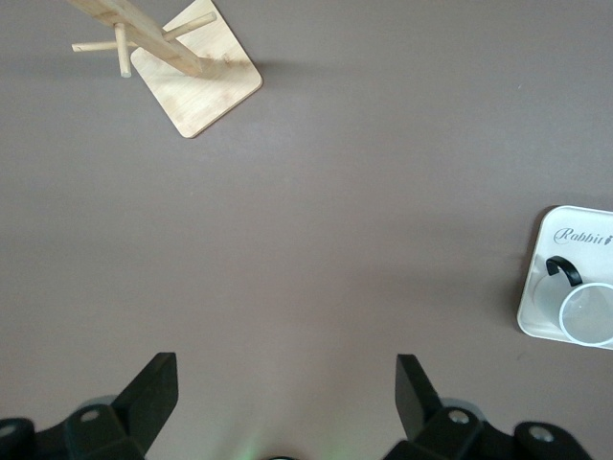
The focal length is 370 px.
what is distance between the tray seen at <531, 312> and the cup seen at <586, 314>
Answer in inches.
3.5 inches
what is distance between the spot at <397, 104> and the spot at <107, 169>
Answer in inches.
19.6 inches
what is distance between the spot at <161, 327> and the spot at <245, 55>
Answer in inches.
19.5 inches
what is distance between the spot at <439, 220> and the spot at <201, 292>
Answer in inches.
16.9 inches
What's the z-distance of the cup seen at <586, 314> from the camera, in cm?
60.8 centimetres
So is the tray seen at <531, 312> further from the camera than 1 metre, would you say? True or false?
False
